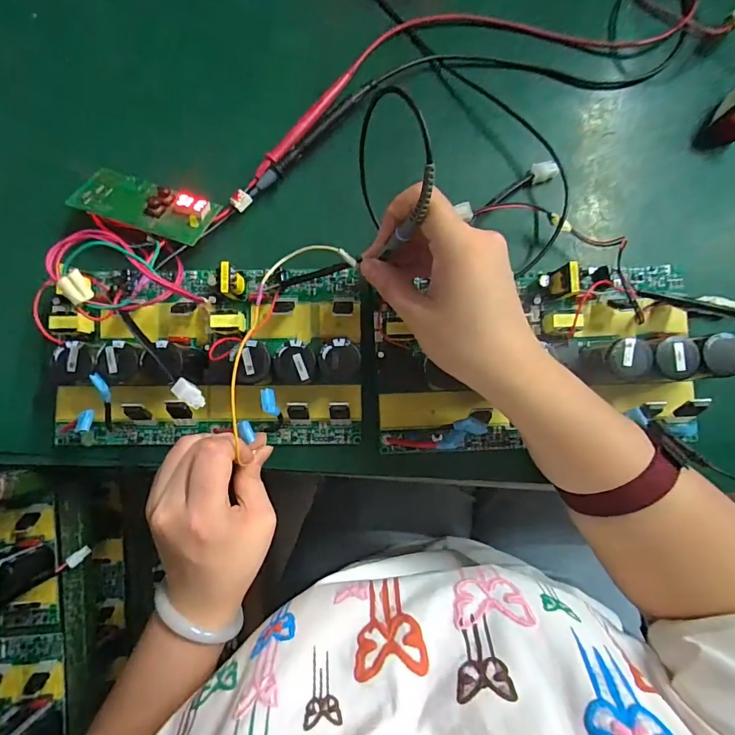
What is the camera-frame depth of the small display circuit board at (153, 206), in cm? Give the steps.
Edge pixels: (79, 186), (209, 226)
True size parallel to the image plane ≈ 10.7 cm
Size in the image = sqrt((209 - 79)^2 + (226 - 186)^2) = 136 px
Focal length ≈ 440 px
Depth = focal length * true size / size in the image = 440 * 10.7 / 136 = 34.6 cm
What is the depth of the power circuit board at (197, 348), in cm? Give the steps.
Edge pixels: (49, 356), (361, 354)
True size parallel to the image plane ≈ 23.3 cm
Size in the image = sqrt((361 - 49)^2 + (356 - 354)^2) = 312 px
Depth = focal length * true size / size in the image = 440 * 23.3 / 312 = 32.9 cm
